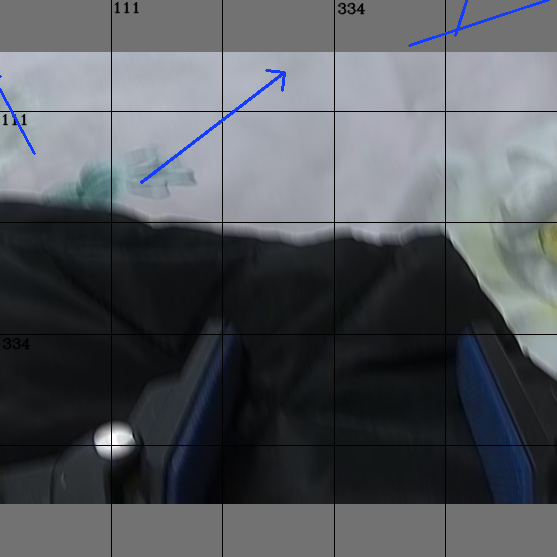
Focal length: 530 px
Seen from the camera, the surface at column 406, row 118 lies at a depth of 17.8 centimetres.
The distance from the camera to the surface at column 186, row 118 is 20.8 centimetres.
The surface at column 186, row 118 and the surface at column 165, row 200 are 4.4 centimetres apart.
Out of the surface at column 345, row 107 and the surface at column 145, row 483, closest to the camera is the surface at column 145, row 483.
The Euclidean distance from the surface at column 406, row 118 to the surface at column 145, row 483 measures 15.0 centimetres.
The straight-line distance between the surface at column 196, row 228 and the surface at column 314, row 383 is 6.0 centimetres.
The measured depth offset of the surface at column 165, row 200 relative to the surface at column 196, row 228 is 3.3 centimetres.
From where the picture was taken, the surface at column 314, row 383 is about 11.8 centimetres away.
